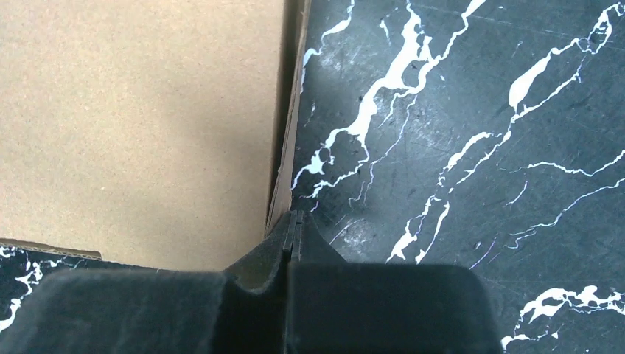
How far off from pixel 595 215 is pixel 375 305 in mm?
198

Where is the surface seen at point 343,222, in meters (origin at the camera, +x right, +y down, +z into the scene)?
(0.017, 0.023, 0.176)

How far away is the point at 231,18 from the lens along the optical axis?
0.361 ft

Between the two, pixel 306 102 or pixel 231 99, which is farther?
pixel 306 102

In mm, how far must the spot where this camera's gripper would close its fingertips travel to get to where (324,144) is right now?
42

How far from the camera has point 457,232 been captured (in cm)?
17.4

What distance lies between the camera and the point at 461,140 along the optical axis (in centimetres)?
16.1

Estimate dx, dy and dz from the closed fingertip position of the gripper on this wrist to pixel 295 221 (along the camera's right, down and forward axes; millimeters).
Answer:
(1, -2, -25)

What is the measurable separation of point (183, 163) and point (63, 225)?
0.199 feet

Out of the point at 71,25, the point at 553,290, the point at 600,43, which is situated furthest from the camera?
the point at 553,290

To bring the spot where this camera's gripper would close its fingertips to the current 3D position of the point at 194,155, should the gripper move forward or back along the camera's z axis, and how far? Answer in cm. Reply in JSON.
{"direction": "back", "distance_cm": 2.8}

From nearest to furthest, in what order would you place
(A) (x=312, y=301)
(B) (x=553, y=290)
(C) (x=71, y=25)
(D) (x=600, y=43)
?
(A) (x=312, y=301), (C) (x=71, y=25), (D) (x=600, y=43), (B) (x=553, y=290)

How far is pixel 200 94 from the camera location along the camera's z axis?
4.53 inches

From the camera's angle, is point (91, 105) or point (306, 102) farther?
point (306, 102)

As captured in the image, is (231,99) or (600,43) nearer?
(231,99)

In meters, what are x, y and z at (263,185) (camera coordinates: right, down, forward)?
(-0.020, 0.002, 0.126)

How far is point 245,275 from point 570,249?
7.32 inches

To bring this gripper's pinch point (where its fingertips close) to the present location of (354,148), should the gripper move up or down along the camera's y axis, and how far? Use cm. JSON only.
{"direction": "up", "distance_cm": 3.4}

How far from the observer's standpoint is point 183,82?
0.373 feet

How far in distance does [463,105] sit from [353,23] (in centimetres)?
6.7

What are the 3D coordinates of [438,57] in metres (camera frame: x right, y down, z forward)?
(0.060, -0.058, 0.152)

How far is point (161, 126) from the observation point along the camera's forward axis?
0.118 m

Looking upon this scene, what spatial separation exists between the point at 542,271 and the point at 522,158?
6.8cm

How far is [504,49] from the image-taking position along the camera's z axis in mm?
149

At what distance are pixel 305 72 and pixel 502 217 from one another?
12.9 cm

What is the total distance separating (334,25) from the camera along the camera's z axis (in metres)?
0.150

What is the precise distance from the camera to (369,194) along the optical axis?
0.560 ft
